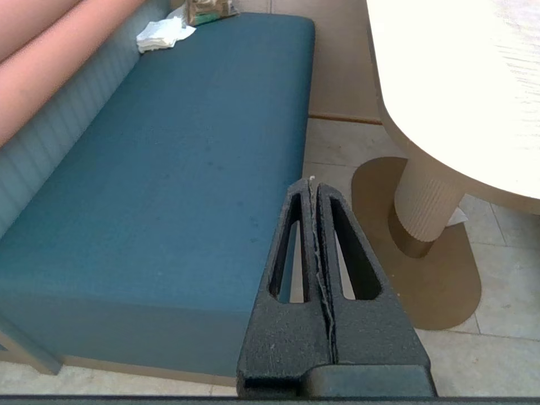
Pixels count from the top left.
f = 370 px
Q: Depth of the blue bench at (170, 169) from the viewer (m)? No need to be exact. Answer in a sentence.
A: The distance between the lens and the blue bench at (170, 169) is 0.75 m.
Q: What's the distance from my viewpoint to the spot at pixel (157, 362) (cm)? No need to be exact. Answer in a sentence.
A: Looking through the camera, the spot at pixel (157, 362) is about 79 cm away.
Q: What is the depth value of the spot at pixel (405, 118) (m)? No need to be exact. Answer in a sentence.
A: The spot at pixel (405, 118) appears at a camera distance of 0.40 m.
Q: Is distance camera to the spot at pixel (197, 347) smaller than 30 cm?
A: no
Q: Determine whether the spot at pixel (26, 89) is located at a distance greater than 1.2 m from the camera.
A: no
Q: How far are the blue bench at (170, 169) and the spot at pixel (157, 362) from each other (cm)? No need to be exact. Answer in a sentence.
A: The vector from the blue bench at (170, 169) to the spot at pixel (157, 362) has a length of 42 cm.
